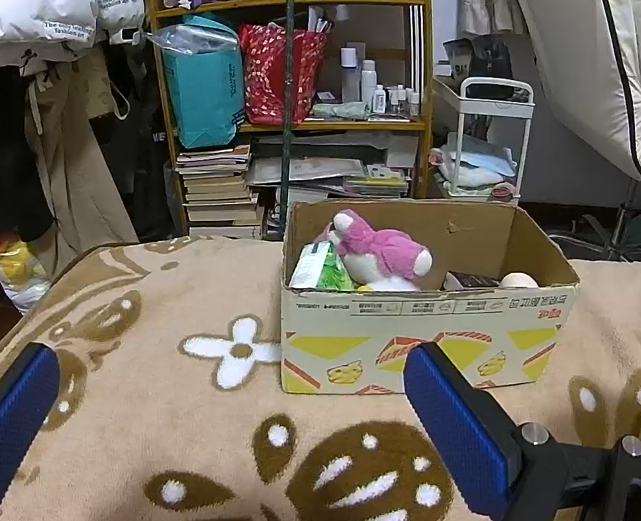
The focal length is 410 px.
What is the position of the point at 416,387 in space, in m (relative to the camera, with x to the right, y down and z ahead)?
(0.027, 0.034, 0.105)

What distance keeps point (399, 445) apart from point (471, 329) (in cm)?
10.3

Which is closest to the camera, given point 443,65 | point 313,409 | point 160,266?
point 313,409

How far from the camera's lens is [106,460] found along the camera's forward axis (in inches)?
10.27

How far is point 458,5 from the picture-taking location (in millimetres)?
1064

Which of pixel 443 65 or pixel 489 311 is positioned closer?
pixel 489 311

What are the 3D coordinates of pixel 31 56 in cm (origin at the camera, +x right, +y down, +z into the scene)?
(-58.2, -42.6, 62.1)

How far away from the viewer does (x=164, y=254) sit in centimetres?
53.5

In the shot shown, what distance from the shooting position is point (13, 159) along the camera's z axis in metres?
0.750

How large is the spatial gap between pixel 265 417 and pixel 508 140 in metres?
1.163

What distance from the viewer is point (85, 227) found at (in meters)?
1.006

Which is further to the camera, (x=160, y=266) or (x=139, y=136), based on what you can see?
(x=139, y=136)

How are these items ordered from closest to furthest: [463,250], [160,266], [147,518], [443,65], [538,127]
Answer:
[147,518], [463,250], [160,266], [443,65], [538,127]

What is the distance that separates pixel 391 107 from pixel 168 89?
1.964ft

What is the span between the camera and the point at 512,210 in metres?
0.405

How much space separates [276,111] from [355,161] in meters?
0.274

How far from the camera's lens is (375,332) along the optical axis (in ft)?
0.970

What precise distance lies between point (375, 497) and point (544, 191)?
1.469 metres

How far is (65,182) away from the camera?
912 millimetres

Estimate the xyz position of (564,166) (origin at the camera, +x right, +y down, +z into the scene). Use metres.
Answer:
(0.950, -0.322, 1.341)

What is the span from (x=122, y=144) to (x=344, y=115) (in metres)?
0.628

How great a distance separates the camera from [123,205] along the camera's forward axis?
39.66 inches

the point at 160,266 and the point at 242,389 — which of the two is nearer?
the point at 242,389
